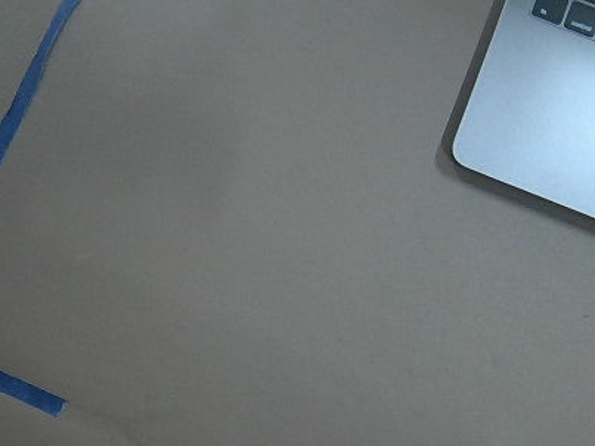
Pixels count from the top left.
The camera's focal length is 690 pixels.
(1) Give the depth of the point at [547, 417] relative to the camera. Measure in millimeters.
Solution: 369 millimeters.
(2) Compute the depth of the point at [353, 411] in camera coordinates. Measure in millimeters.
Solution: 364 millimeters.
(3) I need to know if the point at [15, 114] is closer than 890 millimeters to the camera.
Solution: Yes.
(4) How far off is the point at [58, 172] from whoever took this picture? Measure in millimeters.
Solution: 367 millimeters.
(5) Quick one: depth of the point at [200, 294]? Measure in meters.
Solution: 0.365 meters.
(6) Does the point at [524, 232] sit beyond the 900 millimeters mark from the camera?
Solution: No.
